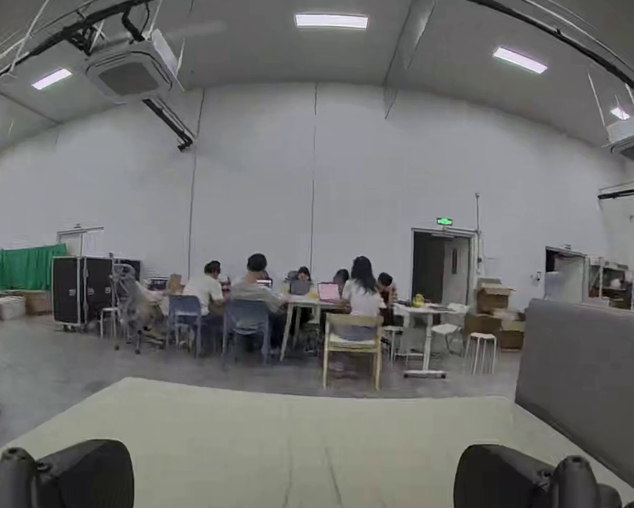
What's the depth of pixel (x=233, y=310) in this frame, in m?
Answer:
About 3.035 m
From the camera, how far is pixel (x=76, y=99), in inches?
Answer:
About 216.1 in
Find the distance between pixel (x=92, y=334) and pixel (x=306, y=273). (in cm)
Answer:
About 378.7 cm
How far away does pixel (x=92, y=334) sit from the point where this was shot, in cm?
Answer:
About 394.7 cm
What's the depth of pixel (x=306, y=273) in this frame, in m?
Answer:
About 4.898 m
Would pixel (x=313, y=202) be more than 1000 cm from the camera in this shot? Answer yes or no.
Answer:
No
